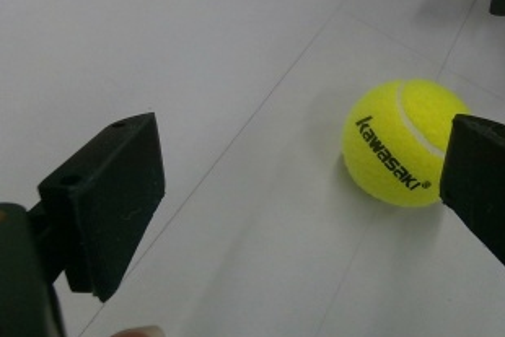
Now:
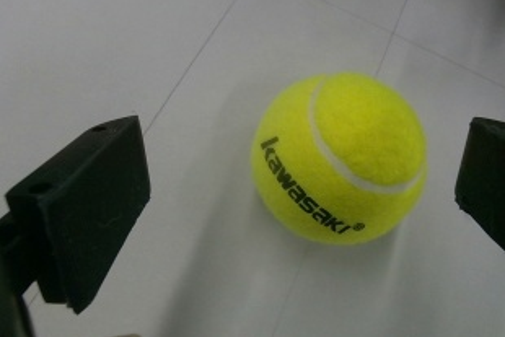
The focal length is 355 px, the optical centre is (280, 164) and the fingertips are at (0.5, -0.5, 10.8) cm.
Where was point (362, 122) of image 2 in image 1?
[436, 108]
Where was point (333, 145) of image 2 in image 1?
[414, 121]
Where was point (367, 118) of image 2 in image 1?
[439, 106]
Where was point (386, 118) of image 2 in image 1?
[452, 108]
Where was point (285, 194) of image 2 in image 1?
[375, 156]
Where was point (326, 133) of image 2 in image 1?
[409, 113]
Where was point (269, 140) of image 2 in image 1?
[364, 119]
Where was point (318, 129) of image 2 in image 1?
[404, 110]
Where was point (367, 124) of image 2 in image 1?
[439, 110]
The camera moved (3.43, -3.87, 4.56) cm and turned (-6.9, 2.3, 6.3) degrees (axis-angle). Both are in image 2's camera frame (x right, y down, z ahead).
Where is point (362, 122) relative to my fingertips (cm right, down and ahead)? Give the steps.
Match in image 1: (436, 108)
Lens distortion: small
With the camera's turn undone = (436, 108) rotated by (6.9, -2.3, -6.3) degrees = (414, 48)
Shift in y = 48 - 122 = -74 px
Pixels from centre = 48 - 164 = -116 px
Depth = (focal length * move down - pixels from centre * move ahead) / shift = (355 * (-3.87) - (-116) * 4.56) / (-74) = (-1373.85 - (-528.96)) / (-74) = -844.89 / (-74) = 11.4 cm
Right of the camera = (x - centre x) * depth / focal length = (362 - 280) * 11.4 / 355 = 2.6 cm
Down from the camera = (y - centre y) * depth / focal length = (122 - 164) * 11.4 / 355 = -1.3 cm
From the fingertips = (right, down, depth) - fingertips = (2.6, -1.3, 11.4) - (0.5, -0.5, 10.8) = (2.1, -0.8, 0.6) cm
Between the fingers? maybe
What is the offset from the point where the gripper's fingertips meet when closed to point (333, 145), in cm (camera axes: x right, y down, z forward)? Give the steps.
Match in image 1: (414, 121)
Lens distortion: small
With the camera's turn undone = (414, 121) rotated by (6.9, -2.3, -6.3) degrees = (393, 64)
Shift in y = 64 - 145 = -81 px
Pixels from centre = 64 - 164 = -100 px
Depth = (focal length * move down - pixels from centre * move ahead) / shift = (355 * (-3.87) - (-100) * 4.56) / (-81) = (-1373.85 - (-456)) / (-81) = -917.85 / (-81) = 11.3 cm
Right of the camera = (x - centre x) * depth / focal length = (333 - 280) * 11.3 / 355 = 1.7 cm
Down from the camera = (y - centre y) * depth / focal length = (145 - 164) * 11.3 / 355 = -0.6 cm
From the fingertips = (right, down, depth) - fingertips = (1.7, -0.6, 11.3) - (0.5, -0.5, 10.8) = (1.2, -0.1, 0.5) cm
Between the fingers? maybe
